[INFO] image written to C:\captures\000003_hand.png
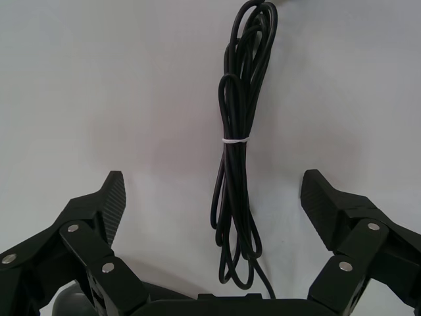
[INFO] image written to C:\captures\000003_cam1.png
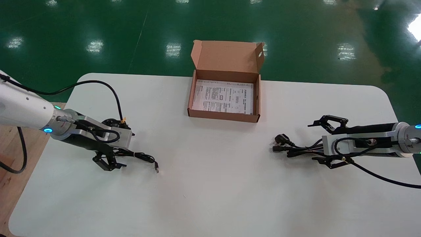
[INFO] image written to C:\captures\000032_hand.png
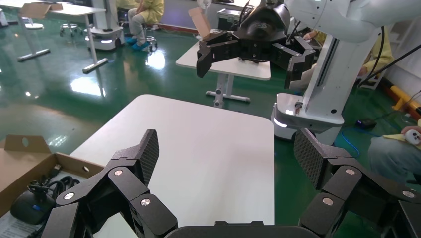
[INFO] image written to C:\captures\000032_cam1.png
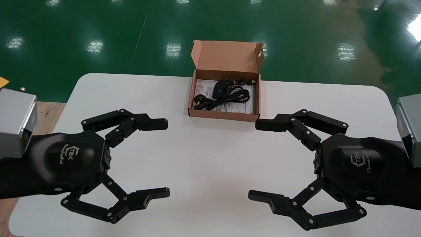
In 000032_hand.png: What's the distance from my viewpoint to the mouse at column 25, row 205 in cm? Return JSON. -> {"answer_cm": 43.8}
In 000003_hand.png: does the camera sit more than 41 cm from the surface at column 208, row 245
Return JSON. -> {"answer": false}
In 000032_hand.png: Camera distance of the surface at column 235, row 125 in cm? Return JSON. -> {"answer_cm": 84.9}
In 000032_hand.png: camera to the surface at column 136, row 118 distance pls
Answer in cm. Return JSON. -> {"answer_cm": 82.3}
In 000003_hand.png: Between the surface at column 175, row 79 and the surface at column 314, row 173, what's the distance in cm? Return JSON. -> {"answer_cm": 9.1}
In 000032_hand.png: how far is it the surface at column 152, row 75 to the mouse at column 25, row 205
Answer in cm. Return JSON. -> {"answer_cm": 284.4}
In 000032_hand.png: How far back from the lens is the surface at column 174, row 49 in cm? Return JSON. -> {"answer_cm": 425.8}
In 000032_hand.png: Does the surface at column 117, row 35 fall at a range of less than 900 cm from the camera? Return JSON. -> {"answer": true}
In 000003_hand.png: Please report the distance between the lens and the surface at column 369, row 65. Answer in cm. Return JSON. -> {"answer_cm": 14.6}
